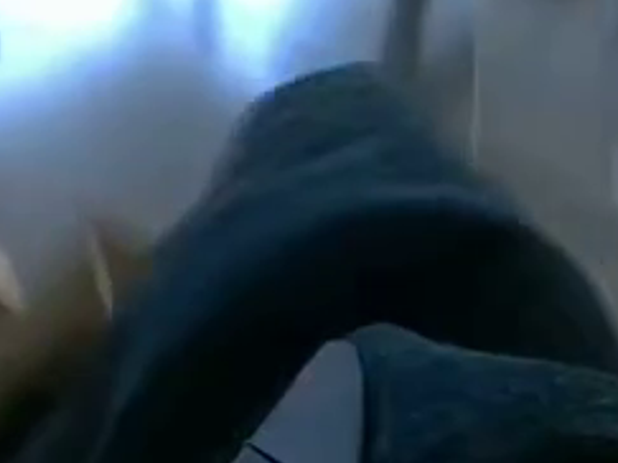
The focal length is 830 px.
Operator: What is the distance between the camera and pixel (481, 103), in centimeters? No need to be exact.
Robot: I'd estimate 241 centimeters.
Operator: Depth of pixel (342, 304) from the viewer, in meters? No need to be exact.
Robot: The camera is 0.15 meters from pixel (342, 304).
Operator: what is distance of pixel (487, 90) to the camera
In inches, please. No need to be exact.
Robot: 97 inches or so.
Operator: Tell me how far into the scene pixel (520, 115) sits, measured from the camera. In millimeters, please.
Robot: 2378 millimeters from the camera.
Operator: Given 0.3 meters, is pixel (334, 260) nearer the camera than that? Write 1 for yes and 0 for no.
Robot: 1
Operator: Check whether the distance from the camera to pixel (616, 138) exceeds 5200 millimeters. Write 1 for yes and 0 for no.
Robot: 0
